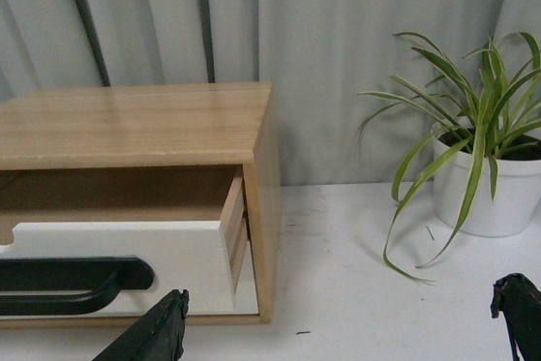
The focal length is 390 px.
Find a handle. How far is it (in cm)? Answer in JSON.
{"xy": [40, 273], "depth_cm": 26.0}
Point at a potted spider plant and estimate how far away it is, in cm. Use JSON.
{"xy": [494, 147], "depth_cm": 52.6}
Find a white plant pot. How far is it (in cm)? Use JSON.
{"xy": [522, 180], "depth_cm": 49.2}
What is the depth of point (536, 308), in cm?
8.6
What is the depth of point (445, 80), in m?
0.60
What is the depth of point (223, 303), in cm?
29.2
